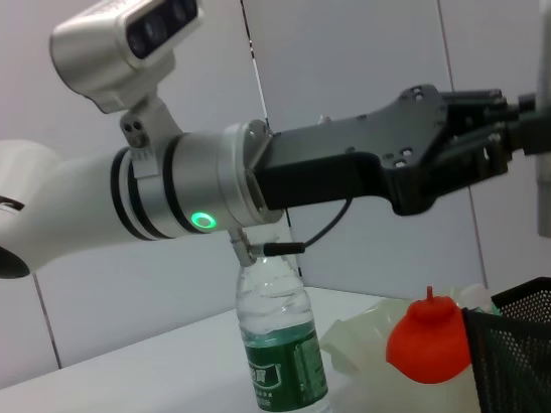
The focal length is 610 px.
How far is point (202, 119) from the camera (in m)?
0.948
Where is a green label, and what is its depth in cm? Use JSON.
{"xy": [286, 372], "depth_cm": 47.6}
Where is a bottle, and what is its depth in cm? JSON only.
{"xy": [273, 302], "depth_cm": 47.4}
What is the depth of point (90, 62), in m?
0.328
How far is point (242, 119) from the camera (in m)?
0.980
